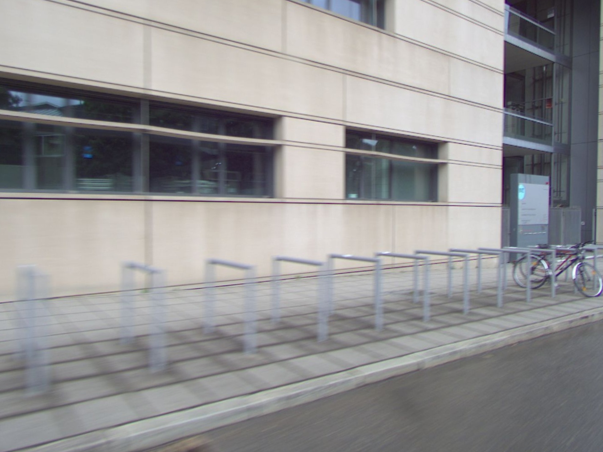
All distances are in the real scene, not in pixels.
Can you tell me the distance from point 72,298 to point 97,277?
0.49 m

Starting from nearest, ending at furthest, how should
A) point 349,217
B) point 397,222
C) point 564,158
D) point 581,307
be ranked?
1. point 581,307
2. point 349,217
3. point 397,222
4. point 564,158

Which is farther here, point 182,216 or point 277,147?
point 277,147

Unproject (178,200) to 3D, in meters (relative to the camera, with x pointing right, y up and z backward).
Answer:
(-2.35, 0.48, -8.51)

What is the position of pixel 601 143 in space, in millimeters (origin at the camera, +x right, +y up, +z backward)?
(13674, 3618, -21733)

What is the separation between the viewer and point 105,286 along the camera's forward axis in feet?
24.3

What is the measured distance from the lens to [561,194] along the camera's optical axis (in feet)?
82.0

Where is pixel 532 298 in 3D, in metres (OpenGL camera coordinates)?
(4.17, -1.27, -8.54)

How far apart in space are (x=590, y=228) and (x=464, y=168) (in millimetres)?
14124

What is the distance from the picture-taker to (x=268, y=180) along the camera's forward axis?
10.1 meters

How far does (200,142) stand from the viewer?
921 cm

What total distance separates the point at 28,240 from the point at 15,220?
0.35m

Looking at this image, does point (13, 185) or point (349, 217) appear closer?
point (13, 185)

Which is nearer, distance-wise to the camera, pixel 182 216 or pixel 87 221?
pixel 87 221

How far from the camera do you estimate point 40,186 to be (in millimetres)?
7276

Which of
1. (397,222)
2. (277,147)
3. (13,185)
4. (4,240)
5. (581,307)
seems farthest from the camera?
(397,222)

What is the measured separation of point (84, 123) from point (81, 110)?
50 centimetres

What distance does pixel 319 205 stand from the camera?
34.1ft

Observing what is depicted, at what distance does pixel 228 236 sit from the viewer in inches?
350

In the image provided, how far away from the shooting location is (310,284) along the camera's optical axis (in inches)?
364

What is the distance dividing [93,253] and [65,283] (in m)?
0.63

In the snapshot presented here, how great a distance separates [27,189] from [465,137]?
38.5 ft

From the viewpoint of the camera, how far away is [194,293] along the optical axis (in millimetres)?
7822
